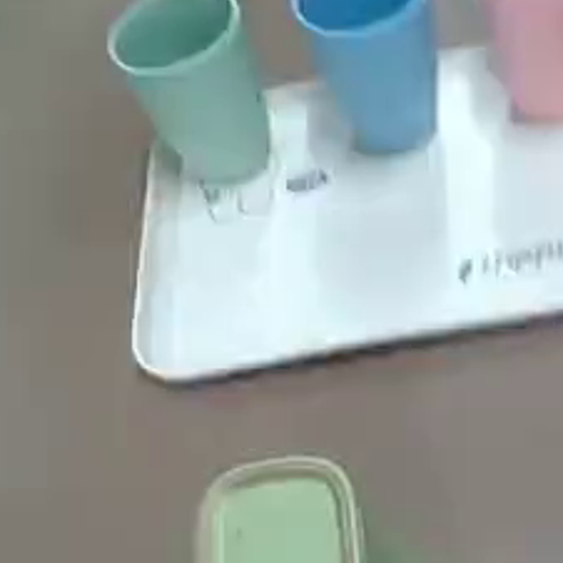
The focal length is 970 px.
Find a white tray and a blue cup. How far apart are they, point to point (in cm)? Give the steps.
White tray: at (347, 252), depth: about 57.0 cm
Blue cup: at (364, 3), depth: about 58.1 cm
Difference in the image plane: about 15.2 cm
Depth difference = 58.1 - 57.0 = 1.1 cm
Straight-line distance = sqrt(difference in the image plane^2 + depth difference^2) = sqrt(15.2^2 + 1.1^2) = 15.2 cm
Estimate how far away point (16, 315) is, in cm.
59.5
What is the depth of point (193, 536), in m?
0.485
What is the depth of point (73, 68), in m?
0.729
